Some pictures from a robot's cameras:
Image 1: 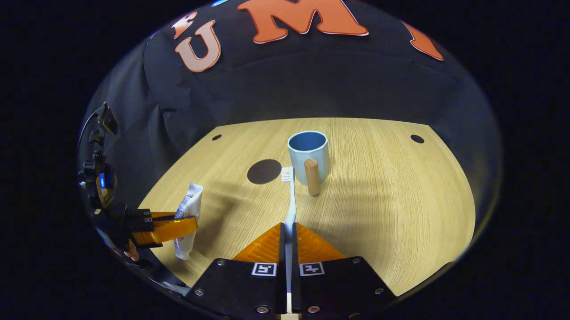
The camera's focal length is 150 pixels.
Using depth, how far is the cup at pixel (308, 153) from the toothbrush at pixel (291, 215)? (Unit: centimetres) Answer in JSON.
{"estimate_cm": 12.5}
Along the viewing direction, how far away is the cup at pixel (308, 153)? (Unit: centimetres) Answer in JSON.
{"estimate_cm": 24.0}
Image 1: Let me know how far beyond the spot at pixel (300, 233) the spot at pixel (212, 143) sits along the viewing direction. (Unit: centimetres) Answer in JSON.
{"estimate_cm": 49.5}
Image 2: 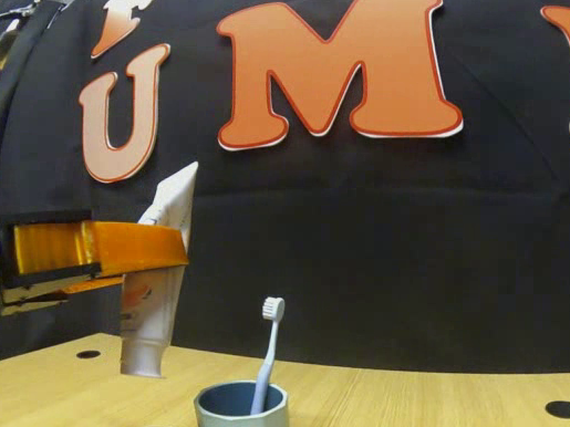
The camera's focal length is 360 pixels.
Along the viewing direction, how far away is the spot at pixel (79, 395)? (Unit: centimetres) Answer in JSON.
{"estimate_cm": 41.2}
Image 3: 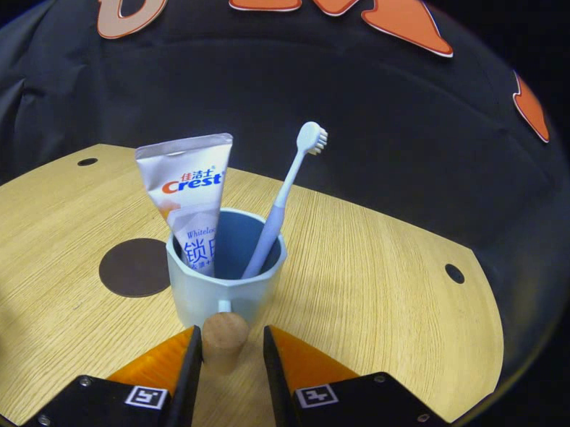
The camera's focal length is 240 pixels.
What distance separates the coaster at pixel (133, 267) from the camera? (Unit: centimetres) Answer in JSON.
{"estimate_cm": 20.8}
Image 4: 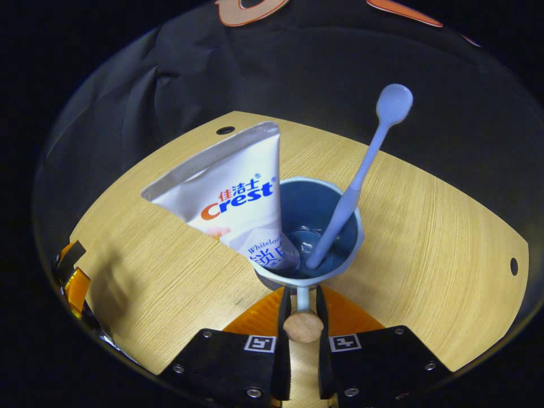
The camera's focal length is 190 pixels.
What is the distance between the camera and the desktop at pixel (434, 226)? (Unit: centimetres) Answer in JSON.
{"estimate_cm": 23.1}
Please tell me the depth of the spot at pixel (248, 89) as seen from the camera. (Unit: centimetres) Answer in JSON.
{"estimate_cm": 48.4}
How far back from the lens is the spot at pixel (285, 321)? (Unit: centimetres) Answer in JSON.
{"estimate_cm": 8.2}
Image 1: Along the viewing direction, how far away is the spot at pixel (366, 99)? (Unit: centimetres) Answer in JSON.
{"estimate_cm": 40.6}
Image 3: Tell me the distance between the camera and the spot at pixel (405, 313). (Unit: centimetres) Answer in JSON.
{"estimate_cm": 24.9}
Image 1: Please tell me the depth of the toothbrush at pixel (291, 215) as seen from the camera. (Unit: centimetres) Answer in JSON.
{"estimate_cm": 15.5}
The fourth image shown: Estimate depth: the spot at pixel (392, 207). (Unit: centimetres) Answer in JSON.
{"estimate_cm": 27.6}
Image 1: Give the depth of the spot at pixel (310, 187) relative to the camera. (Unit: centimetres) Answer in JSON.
{"estimate_cm": 25.6}
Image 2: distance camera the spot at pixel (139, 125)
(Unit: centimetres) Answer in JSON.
{"estimate_cm": 67.2}
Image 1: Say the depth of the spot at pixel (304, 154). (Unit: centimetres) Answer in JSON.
{"estimate_cm": 24.3}
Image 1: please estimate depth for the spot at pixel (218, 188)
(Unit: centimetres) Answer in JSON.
{"estimate_cm": 35.9}
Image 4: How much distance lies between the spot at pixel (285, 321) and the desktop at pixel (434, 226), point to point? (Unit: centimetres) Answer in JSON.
{"estimate_cm": 32.9}
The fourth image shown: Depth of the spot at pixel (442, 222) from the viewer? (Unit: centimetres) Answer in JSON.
{"estimate_cm": 23.3}
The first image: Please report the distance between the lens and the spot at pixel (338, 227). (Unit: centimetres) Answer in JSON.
{"estimate_cm": 21.3}
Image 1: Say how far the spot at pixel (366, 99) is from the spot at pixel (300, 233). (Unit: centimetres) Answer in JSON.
{"estimate_cm": 51.9}
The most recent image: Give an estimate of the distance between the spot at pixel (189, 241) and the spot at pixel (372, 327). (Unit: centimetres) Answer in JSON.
{"estimate_cm": 28.6}
